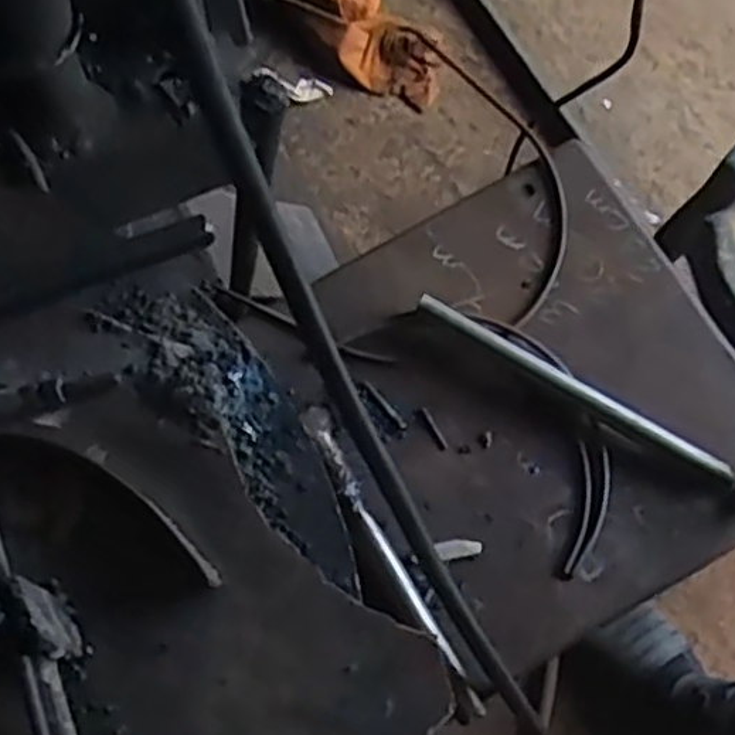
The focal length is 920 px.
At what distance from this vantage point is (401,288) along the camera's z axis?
699 millimetres

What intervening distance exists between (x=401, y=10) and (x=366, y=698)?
1295 millimetres

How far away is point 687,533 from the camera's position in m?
0.634

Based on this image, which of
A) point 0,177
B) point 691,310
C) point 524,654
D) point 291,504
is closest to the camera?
point 291,504

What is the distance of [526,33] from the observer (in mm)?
1433

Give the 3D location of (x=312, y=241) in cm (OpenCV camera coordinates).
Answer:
(-7.0, -15.9, 117.3)

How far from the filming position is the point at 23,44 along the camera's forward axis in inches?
14.55

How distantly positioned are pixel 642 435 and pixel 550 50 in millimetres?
943

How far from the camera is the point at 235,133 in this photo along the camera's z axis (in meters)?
0.363

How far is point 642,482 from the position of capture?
25.54 inches

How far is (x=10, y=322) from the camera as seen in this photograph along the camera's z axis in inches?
14.09

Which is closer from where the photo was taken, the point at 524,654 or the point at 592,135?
the point at 524,654

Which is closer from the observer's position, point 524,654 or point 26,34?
point 26,34

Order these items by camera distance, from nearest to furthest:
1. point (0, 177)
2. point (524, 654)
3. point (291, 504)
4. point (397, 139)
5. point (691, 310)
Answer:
point (291, 504) → point (0, 177) → point (524, 654) → point (691, 310) → point (397, 139)

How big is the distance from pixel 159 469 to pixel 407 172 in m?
1.060

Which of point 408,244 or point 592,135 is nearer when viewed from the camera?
point 408,244

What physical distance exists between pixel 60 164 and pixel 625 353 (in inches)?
17.04

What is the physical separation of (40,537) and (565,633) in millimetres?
397

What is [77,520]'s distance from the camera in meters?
0.324

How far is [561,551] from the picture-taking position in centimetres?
63.6

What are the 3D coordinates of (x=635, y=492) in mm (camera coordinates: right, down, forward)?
(187, 87, 647)

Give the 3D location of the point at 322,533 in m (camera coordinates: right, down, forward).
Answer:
(-0.017, 0.062, 0.345)

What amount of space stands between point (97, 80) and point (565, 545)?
16.53 inches
